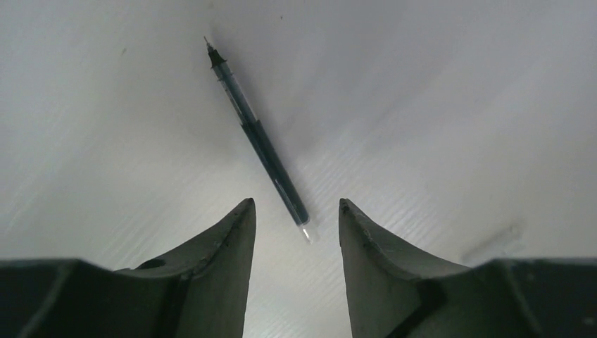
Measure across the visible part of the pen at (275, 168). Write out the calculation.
Actual span ≈ 12.4 cm
Opposite edges: (205, 41), (314, 238)
Span in pixels = sqrt((314 - 205)^2 + (238 - 41)^2) = 225 px
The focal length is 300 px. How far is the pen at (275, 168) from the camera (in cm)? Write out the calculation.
Depth = focal length * actual span / span in pixels = 300 * 12.4 / 225 = 16.5 cm
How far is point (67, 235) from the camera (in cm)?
17.3
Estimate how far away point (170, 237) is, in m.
0.18
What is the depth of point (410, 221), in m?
0.19
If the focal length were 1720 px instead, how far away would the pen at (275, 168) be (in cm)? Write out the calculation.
Depth = focal length * actual span / span in pixels = 1720 * 12.4 / 225 = 94.8 cm
